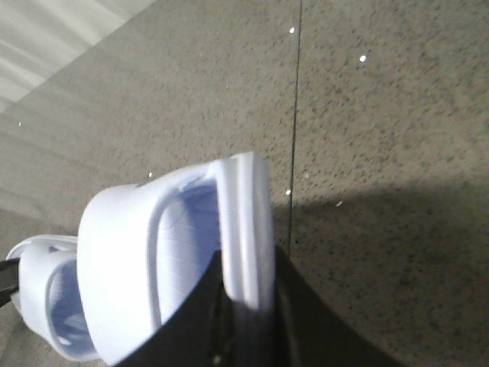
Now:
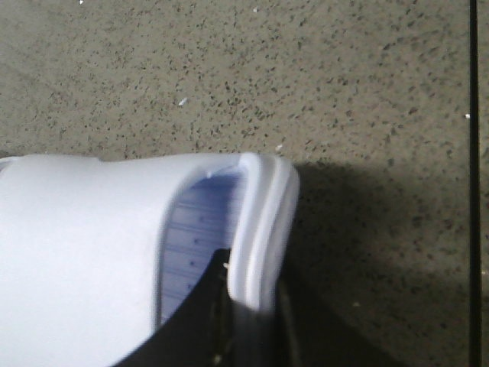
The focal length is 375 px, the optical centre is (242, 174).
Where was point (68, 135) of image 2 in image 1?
hidden
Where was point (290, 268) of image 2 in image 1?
on the gripper
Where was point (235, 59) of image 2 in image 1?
hidden
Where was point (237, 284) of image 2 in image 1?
moved
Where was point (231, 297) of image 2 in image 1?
moved
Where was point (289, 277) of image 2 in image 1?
on the gripper
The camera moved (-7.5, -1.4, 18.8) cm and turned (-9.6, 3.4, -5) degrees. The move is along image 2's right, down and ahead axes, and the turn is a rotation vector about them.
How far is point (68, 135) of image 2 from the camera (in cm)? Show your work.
Same point in image 1: hidden, so can't triangulate
Depth by eye ≈ 30.0 cm
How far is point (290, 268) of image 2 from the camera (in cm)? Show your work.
Same point in image 1: it moves with the camera, so can't triangulate
Depth by eye ≈ 9.7 cm
